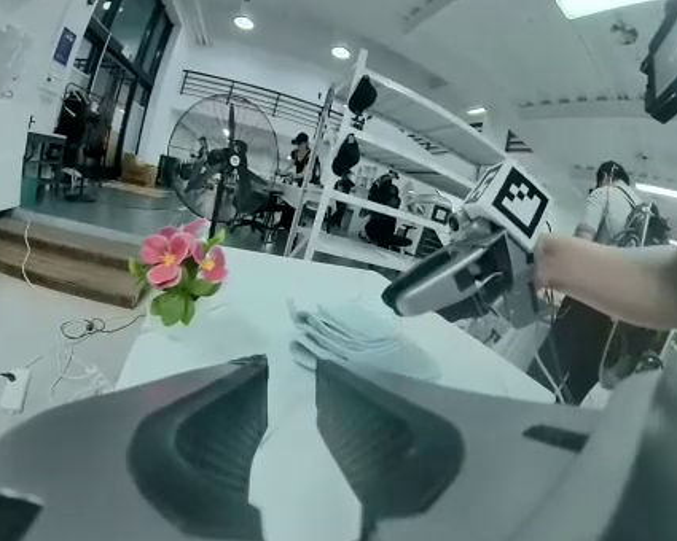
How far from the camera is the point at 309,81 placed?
6.013m

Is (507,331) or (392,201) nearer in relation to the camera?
(507,331)

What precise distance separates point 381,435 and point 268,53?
27.962ft

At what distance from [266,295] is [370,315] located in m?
0.228

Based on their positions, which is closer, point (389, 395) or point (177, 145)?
point (389, 395)

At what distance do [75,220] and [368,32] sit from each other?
329.8 centimetres

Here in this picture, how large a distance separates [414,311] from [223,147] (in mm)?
1427

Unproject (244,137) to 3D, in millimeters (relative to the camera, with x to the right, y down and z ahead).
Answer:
(-560, -826, 1273)

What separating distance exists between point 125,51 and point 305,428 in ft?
19.771

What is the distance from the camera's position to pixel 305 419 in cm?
23.3

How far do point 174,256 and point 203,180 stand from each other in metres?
1.250

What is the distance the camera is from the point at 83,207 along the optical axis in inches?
66.46

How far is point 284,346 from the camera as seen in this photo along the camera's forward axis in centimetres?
33.9

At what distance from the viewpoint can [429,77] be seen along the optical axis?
544.4 cm

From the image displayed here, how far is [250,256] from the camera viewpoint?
26.07 inches

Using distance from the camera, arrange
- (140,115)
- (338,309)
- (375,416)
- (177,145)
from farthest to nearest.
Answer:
(140,115) > (177,145) > (338,309) > (375,416)

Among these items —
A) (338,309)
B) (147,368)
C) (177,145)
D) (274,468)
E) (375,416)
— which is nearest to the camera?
(375,416)

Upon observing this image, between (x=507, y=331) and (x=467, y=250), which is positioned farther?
(x=507, y=331)

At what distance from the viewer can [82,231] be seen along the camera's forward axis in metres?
1.358

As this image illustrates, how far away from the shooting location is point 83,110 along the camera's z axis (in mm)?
1610

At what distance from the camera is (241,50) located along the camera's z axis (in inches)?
196.67

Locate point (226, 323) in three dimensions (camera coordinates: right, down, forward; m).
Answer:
(-0.164, 0.084, 0.334)

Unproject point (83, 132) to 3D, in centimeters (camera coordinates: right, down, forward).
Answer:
(-332.4, -180.7, 177.5)
